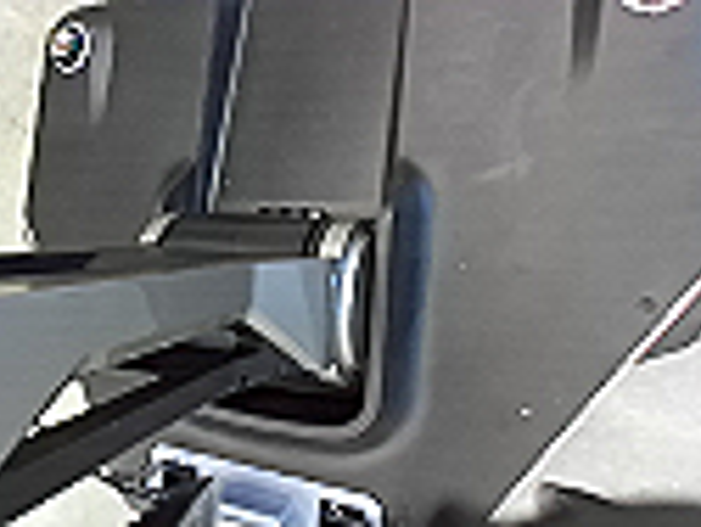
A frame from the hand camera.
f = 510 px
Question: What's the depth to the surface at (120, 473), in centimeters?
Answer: 48.1cm or so.

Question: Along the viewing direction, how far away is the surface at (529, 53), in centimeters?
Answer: Approximately 39.2cm.

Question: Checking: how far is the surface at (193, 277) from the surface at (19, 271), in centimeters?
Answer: Close to 7.8cm.

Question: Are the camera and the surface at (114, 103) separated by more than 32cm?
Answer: yes

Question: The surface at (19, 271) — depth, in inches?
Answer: Maybe 8.2in.

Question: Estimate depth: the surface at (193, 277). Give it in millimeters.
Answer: The camera is 208mm from the surface at (193, 277).

